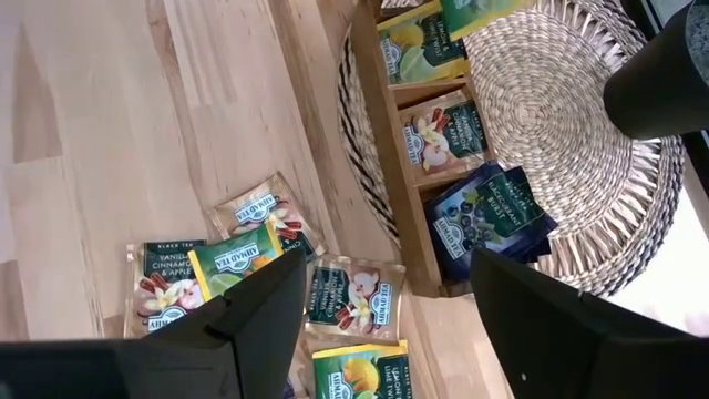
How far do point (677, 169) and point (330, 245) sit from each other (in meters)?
0.381

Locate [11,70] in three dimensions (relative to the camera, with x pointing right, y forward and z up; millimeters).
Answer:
(-265, 270, 98)

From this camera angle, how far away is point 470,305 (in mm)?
309

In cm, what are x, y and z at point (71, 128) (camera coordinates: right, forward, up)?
(-22.1, 27.0, 5.5)

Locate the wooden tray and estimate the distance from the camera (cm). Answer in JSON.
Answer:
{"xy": [390, 133], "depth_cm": 28.3}

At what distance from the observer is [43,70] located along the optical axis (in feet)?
0.901

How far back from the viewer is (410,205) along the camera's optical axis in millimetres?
261

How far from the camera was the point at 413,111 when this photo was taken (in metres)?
0.300

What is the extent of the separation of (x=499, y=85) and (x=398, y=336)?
0.256m

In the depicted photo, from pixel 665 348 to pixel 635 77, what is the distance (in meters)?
0.388

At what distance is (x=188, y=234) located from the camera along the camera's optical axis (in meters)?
0.273

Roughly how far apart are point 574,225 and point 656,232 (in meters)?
0.097

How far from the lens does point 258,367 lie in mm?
68

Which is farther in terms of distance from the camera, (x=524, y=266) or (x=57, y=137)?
(x=57, y=137)

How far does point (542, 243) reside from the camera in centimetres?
24.3

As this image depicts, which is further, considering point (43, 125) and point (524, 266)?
point (43, 125)

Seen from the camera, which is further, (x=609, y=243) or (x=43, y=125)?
(x=609, y=243)

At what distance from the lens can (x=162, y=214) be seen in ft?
0.893
